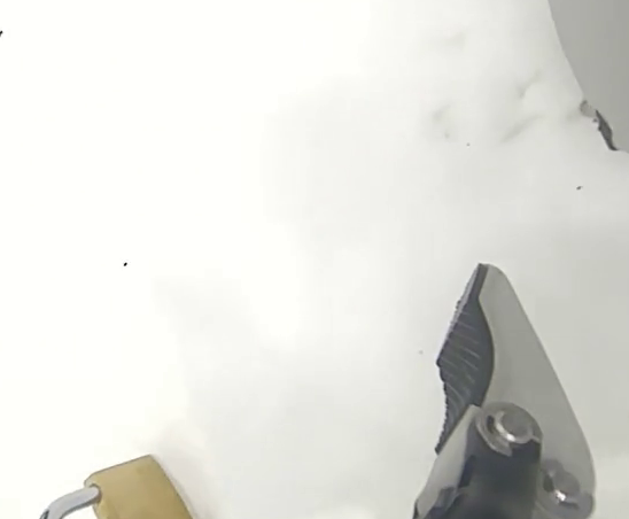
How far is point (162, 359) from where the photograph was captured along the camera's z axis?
0.727 feet

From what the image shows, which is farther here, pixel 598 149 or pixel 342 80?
pixel 342 80

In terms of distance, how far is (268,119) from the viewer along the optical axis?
20.9 centimetres

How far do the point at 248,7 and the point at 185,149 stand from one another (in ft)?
0.206

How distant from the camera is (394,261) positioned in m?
0.187

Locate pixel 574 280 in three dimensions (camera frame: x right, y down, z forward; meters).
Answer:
(0.071, 0.006, 0.167)

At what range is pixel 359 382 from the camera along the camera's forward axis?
0.189 meters

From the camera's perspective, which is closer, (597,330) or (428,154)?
(597,330)

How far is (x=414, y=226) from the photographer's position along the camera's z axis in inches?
7.29

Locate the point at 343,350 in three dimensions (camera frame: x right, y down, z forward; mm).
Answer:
(10, 31, 192)

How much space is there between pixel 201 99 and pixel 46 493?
0.197 metres

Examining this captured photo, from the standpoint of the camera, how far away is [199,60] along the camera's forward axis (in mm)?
226

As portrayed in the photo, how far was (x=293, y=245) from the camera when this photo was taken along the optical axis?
0.202 meters

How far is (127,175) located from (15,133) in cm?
9.3

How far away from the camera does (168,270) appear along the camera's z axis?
22.4 centimetres

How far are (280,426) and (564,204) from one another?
0.115 meters

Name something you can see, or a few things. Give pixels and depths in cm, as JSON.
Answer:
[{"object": "brass padlock", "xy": [146, 512], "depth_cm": 19.7}]

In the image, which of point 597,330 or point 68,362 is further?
point 68,362
